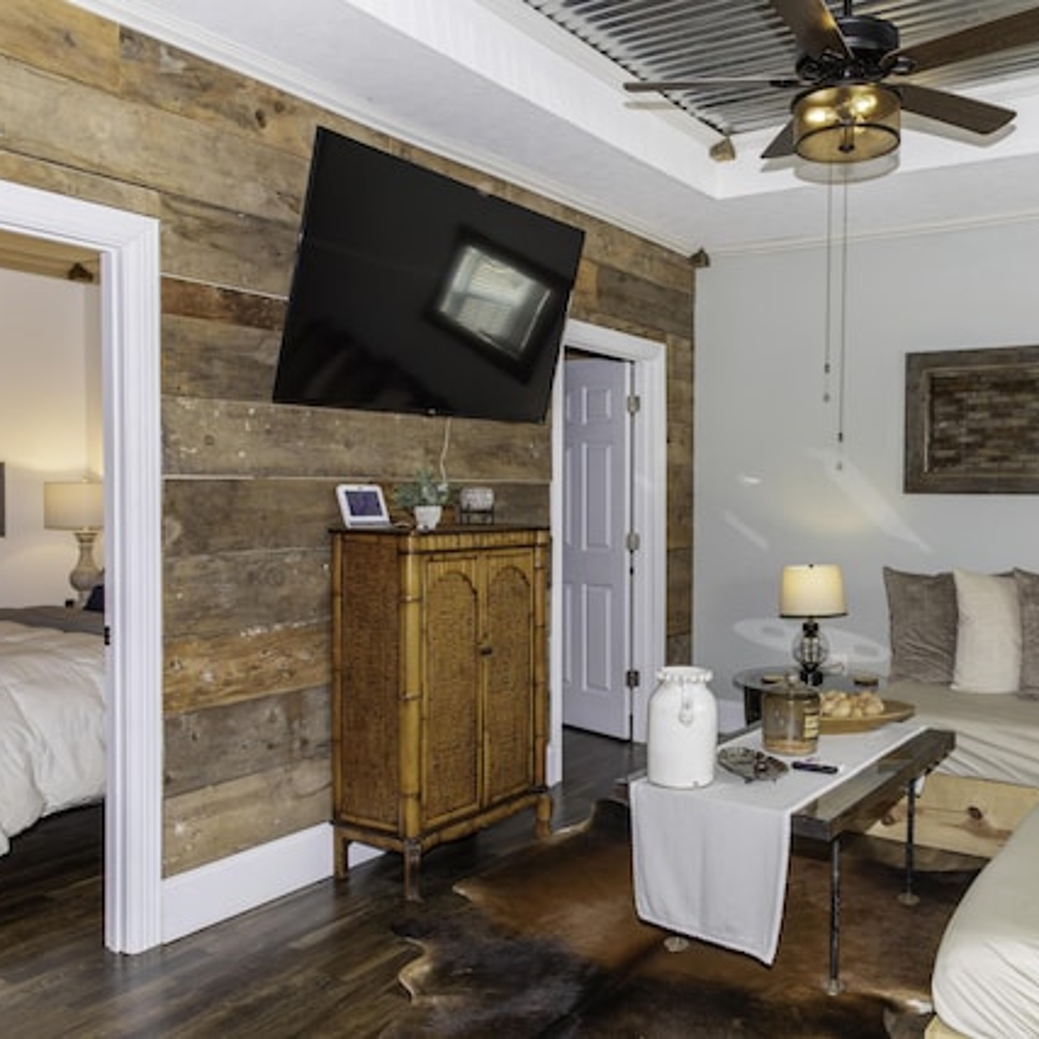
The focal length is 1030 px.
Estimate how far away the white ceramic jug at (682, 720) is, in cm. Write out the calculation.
Edge pixels: (682, 665), (682, 789)
Real span ≈ 31.2 cm
Span in pixels = 789 − 665 = 124 px
Distance from the camera = focal length × real span / span in pixels = 1030 × 31.2 / 124 = 259.2 cm
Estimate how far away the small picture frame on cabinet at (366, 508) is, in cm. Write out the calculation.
Edge pixels: (338, 506), (387, 506)
Real span ≈ 17.0 cm
Span in pixels = 387 − 338 = 49 px
Distance from the camera = focal length × real span / span in pixels = 1030 × 17.0 / 49 = 357.3 cm
